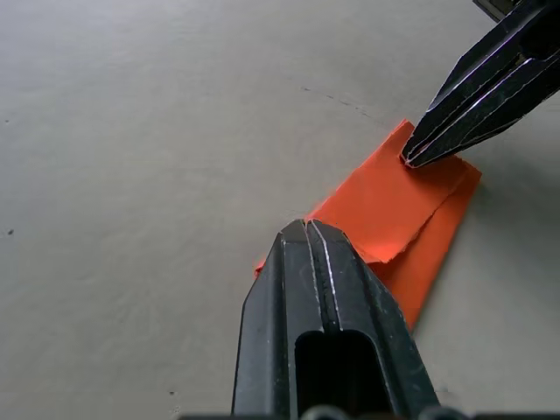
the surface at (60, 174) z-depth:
102 mm.
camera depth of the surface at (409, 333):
62 mm.
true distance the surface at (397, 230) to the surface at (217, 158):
66 mm.
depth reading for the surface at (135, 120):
119 mm.
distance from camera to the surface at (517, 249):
126 mm.
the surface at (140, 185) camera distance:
106 mm.
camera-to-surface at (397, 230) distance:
117 mm.
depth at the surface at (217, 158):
119 mm.
